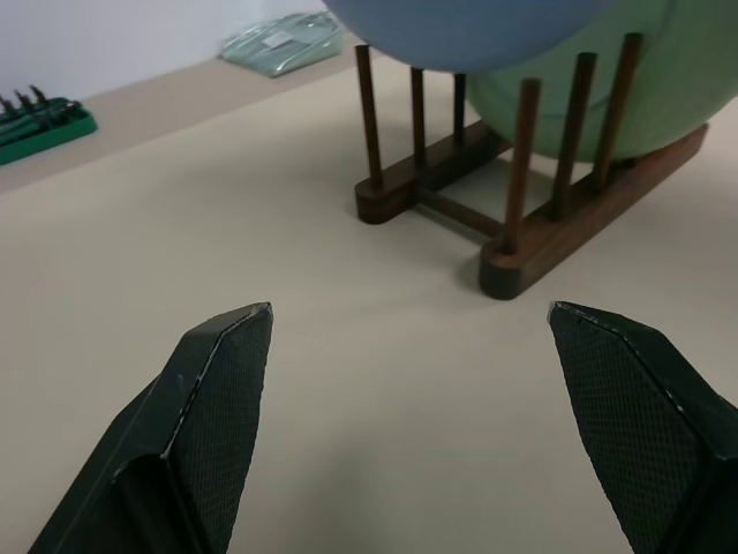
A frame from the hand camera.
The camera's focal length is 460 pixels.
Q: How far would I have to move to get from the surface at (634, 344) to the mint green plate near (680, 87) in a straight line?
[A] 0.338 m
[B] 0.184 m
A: B
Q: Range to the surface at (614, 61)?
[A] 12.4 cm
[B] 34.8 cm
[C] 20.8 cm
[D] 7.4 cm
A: C
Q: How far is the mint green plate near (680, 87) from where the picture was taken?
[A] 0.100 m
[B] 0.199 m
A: B
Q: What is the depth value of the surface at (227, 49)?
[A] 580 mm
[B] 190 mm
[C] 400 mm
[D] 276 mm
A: A
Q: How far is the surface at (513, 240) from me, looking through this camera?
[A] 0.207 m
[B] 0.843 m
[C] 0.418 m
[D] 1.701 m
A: A
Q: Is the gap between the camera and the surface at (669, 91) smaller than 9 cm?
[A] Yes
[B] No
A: B
